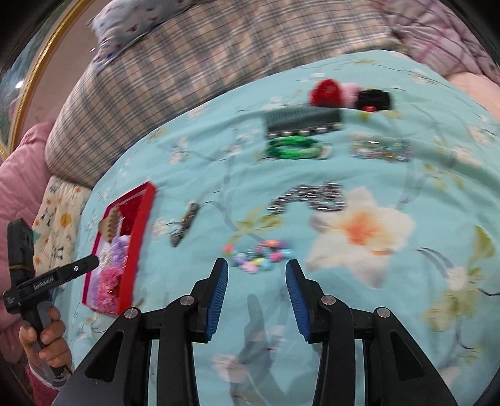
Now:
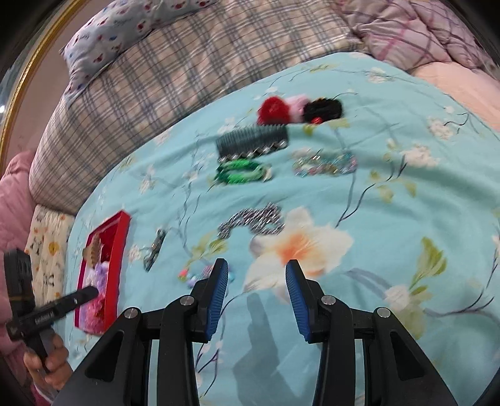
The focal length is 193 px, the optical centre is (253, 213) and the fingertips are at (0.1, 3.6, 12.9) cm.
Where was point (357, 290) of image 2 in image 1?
[427, 268]
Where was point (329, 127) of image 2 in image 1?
[384, 116]
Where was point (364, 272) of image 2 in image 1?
[433, 251]
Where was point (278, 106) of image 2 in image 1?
[332, 89]
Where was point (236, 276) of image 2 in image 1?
[297, 253]
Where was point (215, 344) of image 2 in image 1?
[273, 330]
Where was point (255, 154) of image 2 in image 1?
[309, 132]
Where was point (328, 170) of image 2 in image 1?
[385, 155]
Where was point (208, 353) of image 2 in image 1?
[263, 341]
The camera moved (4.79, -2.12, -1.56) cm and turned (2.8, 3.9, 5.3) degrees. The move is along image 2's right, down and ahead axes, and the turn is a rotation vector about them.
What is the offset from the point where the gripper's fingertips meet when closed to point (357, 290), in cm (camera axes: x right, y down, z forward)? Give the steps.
Match in image 1: (427, 268)
Lens distortion: too large to triangulate
Depth by eye ≈ 11.3 cm
Right of the camera ≈ 7.3 cm
Down from the camera ≈ 5.4 cm
Offset = (right, down, depth) − fingertips = (7.3, 5.4, 11.3) − (0.1, 3.6, 12.9) = (7.2, 1.8, -1.6) cm
Between the fingers? no
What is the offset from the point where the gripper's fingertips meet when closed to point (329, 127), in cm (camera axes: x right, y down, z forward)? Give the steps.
Match in image 1: (384, 116)
Lens distortion: too large to triangulate
Depth by eye ≈ 22.2 cm
Right of the camera ≈ 10.1 cm
Down from the camera ≈ -11.4 cm
Offset = (right, down, depth) − fingertips = (10.1, -11.4, 22.2) − (0.1, 3.6, 12.9) = (10.0, -15.0, 9.3) cm
Between the fingers? no
